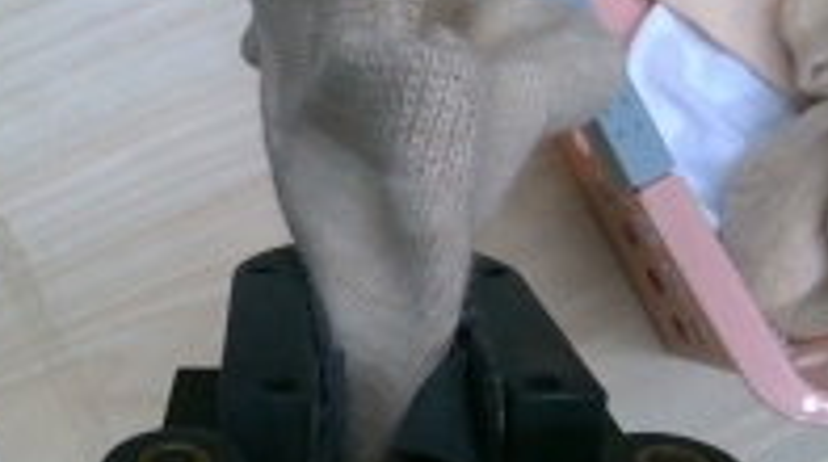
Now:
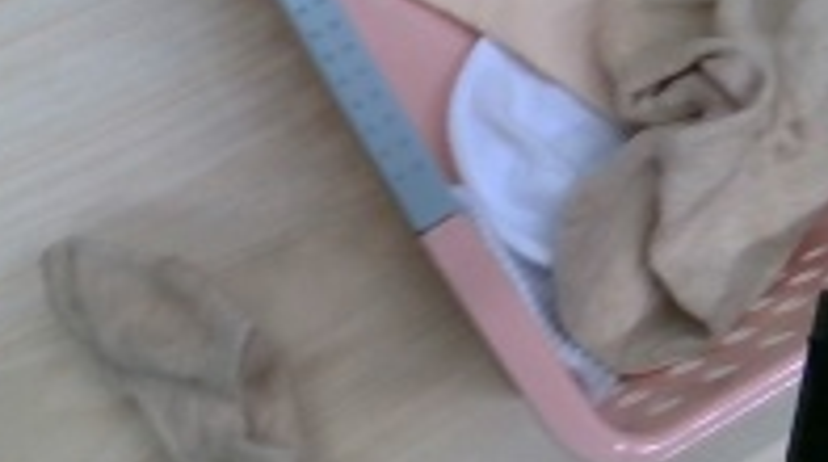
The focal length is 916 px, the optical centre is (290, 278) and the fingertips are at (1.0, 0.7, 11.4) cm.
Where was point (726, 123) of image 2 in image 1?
out of view
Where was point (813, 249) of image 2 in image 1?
out of view
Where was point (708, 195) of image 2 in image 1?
out of view
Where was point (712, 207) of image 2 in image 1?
out of view
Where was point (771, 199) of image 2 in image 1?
out of view
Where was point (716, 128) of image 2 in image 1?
out of view
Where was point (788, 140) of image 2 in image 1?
out of view
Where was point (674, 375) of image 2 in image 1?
out of view
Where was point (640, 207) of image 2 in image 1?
[824, 178]
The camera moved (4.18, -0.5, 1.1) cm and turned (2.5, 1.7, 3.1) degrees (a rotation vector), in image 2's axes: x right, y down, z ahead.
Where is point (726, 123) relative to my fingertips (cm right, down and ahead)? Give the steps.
In image 1: out of view, so can't triangulate
Depth by eye ≈ 22.1 cm
Right of the camera = (x - centre x) × depth / focal length = (726 - 290) × 22.1 / 916 = 10.5 cm
Down from the camera = (y - centre y) × depth / focal length = (123 - 278) × 22.1 / 916 = -3.7 cm
Offset = (right, down, depth) - fingertips = (10.5, -3.7, 22.1) - (1.0, 0.7, 11.4) = (9.5, -4.4, 10.7) cm
Between the fingers? no
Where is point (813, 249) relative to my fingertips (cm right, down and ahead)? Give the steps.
In image 1: out of view, so can't triangulate
Depth by eye ≈ 25.3 cm
Right of the camera ≈ 14.6 cm
Down from the camera ≈ -0.8 cm
Offset = (right, down, depth) - fingertips = (14.6, -0.8, 25.3) - (1.0, 0.7, 11.4) = (13.6, -1.5, 13.9) cm
Between the fingers? no
